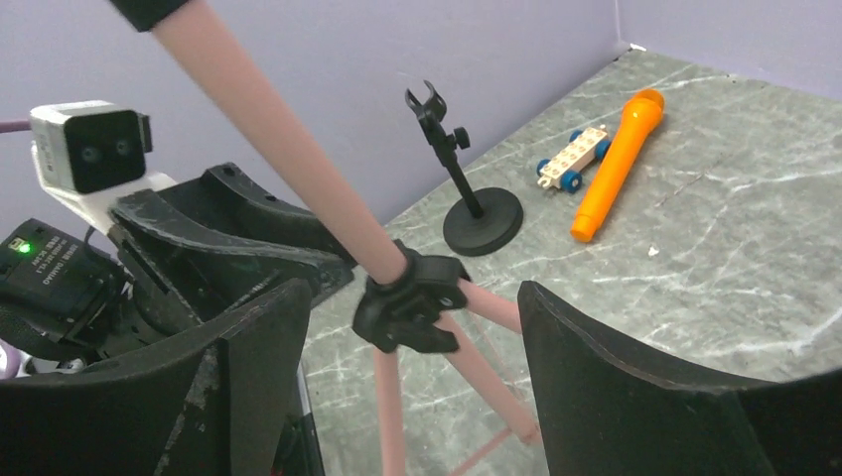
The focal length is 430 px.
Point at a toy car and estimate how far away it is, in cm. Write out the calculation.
Location: (559, 169)
Opposite edges: (544, 188), (607, 133)
Span in the image = sqrt((607 - 544)^2 + (188 - 133)^2) = 84 px
Real span: about 11.1 cm
Distance = focal length * real span / span in the image = 430 * 11.1 / 84 = 56.8 cm
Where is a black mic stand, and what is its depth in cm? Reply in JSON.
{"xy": [484, 220], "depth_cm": 58.4}
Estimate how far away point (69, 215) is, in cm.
54.9
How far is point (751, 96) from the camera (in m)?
0.531
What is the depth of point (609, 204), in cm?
50.5
